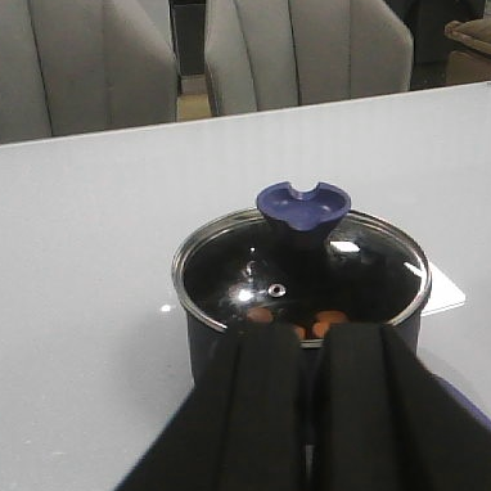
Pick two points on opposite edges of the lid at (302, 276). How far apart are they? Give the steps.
Actual span ≈ 16.6 cm
Edges: (173, 275), (429, 278)
Span in the image = √((429 − 173)² + (278 − 275)²) = 256 px
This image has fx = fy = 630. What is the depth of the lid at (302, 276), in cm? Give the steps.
Distance = focal length × actual span ÷ span in the image = 630 × 16.6 ÷ 256 = 40.9 cm
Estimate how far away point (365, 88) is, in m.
1.433
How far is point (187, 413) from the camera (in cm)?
8.3
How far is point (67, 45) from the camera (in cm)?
125.2
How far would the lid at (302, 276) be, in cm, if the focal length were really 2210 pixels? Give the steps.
Distance = focal length × actual span ÷ span in the image = 2210 × 16.6 ÷ 256 = 143.3 cm
